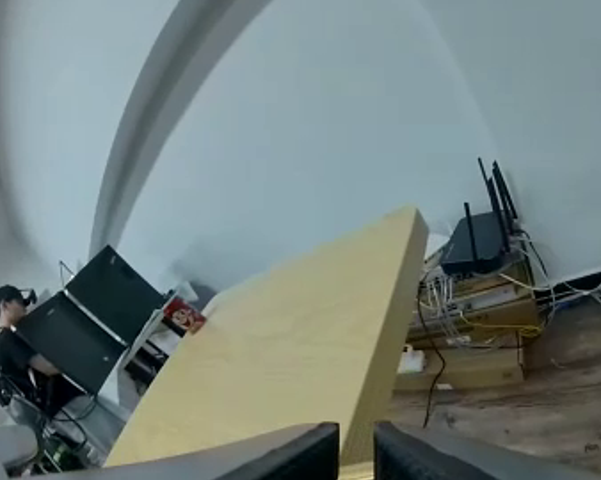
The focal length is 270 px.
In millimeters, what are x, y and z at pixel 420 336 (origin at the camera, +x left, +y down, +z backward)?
(-379, 307, -758)

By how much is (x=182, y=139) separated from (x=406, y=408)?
1408mm

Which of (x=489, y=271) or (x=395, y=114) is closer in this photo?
(x=489, y=271)

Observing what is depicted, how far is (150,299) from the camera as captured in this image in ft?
4.892

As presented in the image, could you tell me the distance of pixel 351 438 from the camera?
0.425ft

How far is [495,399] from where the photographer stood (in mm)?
561

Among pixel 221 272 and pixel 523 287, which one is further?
pixel 221 272

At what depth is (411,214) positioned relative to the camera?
0.961 feet

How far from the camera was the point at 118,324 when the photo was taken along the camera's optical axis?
132.6 cm

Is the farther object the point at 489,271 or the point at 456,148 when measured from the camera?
the point at 456,148

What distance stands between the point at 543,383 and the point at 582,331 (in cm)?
21.8

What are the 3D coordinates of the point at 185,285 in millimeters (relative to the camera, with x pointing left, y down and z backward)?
(730, 268, -1675)

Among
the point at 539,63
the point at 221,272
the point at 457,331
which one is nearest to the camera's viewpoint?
the point at 539,63

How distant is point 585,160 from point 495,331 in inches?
22.06

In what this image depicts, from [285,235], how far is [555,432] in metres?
1.202

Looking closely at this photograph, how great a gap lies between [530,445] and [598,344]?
0.371 meters

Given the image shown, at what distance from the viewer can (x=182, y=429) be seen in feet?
0.921

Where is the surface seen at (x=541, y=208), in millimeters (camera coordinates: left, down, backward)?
(-673, -118, -580)

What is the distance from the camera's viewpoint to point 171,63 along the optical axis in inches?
38.50

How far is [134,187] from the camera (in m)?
1.553

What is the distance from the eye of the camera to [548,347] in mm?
548

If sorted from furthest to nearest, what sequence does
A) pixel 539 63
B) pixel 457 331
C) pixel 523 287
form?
pixel 457 331, pixel 523 287, pixel 539 63

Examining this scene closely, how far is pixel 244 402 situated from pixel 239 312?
23.2 centimetres
